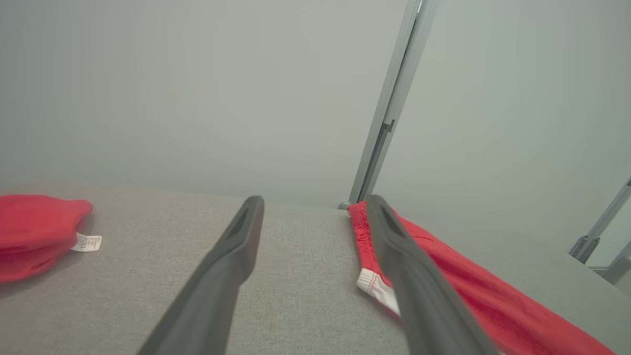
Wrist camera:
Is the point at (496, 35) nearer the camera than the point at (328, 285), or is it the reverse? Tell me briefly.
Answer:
That's the point at (328, 285).
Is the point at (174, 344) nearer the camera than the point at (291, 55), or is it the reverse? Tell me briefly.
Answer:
That's the point at (174, 344).
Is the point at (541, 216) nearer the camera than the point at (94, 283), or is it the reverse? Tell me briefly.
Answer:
That's the point at (94, 283).
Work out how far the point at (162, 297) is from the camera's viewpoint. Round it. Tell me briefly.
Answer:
Somewhere near 9 inches.
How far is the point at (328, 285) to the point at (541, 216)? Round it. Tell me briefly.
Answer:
~39 inches
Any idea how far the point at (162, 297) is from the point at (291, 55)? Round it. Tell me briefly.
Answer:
About 21 inches, straight-line.
